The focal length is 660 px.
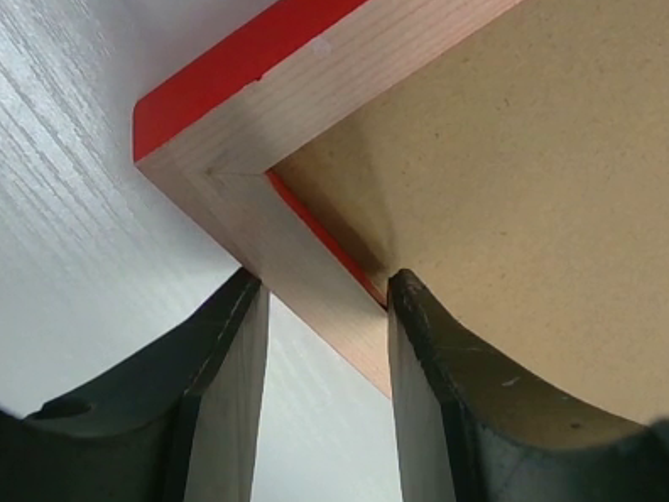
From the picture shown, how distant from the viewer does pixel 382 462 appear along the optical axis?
23.6 centimetres

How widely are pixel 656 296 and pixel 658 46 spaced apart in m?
0.079

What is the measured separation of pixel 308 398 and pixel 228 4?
0.402 ft

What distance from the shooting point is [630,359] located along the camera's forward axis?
0.199m

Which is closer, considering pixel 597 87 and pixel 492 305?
pixel 597 87

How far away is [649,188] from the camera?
0.154m

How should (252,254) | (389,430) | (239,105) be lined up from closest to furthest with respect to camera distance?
(239,105) < (252,254) < (389,430)

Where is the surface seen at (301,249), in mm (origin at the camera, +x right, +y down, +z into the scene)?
(-7, 0, 131)

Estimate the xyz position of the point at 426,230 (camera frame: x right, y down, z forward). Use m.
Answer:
(0.020, -0.005, 0.148)

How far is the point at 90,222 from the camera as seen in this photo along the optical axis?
0.136m

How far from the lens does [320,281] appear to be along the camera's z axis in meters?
0.139

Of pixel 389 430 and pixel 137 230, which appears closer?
pixel 137 230

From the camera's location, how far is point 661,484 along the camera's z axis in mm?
33

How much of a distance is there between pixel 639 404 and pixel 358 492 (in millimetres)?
102

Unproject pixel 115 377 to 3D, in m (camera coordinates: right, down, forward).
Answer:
(-0.029, 0.016, 0.086)

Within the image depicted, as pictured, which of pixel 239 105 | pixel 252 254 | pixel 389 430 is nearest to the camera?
pixel 239 105

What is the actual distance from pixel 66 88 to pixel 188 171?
0.091ft

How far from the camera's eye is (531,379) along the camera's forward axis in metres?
0.088

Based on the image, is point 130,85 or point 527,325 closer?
point 130,85

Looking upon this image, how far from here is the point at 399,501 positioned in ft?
0.852

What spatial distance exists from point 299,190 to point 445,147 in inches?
1.21

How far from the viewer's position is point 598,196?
15.2cm
